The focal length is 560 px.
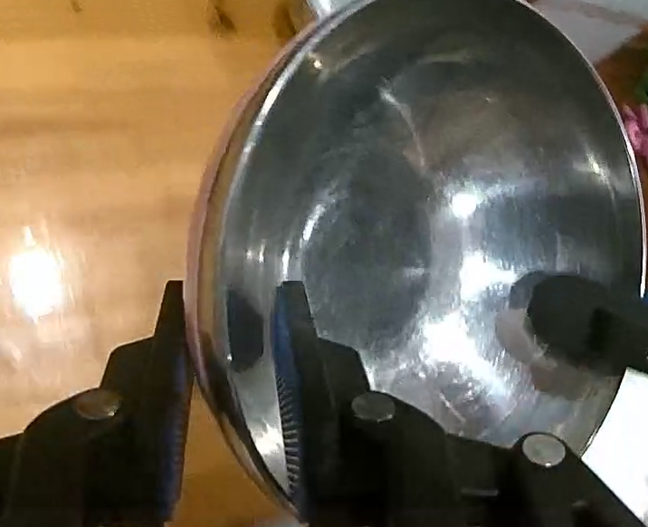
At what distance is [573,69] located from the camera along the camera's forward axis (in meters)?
0.137

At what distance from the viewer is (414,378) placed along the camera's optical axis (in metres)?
0.160

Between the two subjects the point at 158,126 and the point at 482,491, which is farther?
the point at 158,126

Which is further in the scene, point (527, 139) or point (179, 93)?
point (179, 93)

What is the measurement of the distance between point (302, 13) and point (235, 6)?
0.208 feet

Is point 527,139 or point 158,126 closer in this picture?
point 527,139

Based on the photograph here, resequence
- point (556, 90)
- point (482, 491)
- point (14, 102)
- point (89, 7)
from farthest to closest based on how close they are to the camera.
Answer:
point (89, 7), point (14, 102), point (556, 90), point (482, 491)

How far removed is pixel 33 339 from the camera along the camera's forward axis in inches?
10.83

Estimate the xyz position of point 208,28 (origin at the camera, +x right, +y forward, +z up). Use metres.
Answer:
(-0.082, 0.373, 0.170)

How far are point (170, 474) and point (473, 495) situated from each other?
44 millimetres

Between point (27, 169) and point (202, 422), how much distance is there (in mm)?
181

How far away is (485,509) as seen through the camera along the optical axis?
0.077 meters

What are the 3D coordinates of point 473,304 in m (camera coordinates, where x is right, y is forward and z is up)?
(0.046, 0.167, -0.014)

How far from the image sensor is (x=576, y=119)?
0.143 m

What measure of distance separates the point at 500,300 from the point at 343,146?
0.229ft

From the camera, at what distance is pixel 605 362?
0.132 metres

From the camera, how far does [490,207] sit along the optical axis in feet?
0.527

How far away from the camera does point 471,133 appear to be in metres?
0.151

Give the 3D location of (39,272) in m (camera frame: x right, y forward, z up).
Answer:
(-0.157, 0.284, -0.009)

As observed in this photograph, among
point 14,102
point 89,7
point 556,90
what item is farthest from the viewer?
point 89,7

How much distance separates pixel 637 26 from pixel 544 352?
1.959m

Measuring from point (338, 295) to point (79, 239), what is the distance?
0.207m

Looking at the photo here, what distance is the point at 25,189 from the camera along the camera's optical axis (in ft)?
0.950
